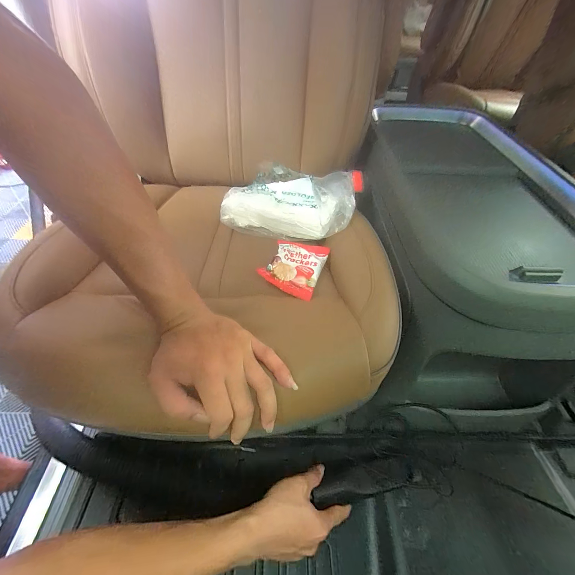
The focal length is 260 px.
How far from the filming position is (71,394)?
275 mm

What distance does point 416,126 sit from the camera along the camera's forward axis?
67.2 centimetres

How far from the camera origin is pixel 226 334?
27.0 cm

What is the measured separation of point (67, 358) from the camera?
0.269 metres

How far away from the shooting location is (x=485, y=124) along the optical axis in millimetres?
628

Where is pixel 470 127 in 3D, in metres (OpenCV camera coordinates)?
(0.450, -0.394, 0.639)

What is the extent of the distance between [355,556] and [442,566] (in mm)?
127

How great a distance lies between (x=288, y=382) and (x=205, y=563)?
0.220m

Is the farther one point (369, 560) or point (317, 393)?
point (369, 560)

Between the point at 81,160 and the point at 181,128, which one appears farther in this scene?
the point at 181,128

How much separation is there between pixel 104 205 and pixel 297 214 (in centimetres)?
26.7

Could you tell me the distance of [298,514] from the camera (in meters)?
0.336

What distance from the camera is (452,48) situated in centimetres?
101.4

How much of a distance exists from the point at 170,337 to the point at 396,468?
0.459m

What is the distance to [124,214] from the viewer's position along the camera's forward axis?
0.755 feet

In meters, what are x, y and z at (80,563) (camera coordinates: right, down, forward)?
(-0.189, 0.252, 0.238)

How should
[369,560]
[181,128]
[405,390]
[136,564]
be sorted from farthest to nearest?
1. [181,128]
2. [405,390]
3. [369,560]
4. [136,564]

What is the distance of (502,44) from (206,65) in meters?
1.242

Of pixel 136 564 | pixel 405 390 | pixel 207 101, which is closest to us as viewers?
pixel 136 564

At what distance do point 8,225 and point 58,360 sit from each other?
2230 millimetres

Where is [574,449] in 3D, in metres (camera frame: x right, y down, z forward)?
(0.563, 0.317, 0.509)

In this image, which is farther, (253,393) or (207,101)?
(207,101)

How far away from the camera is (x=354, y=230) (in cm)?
38.9
